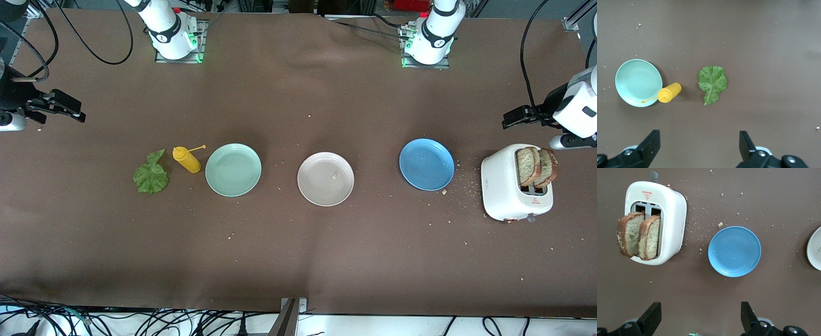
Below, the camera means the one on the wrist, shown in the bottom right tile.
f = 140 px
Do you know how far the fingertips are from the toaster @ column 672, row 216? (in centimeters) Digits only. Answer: 26.7
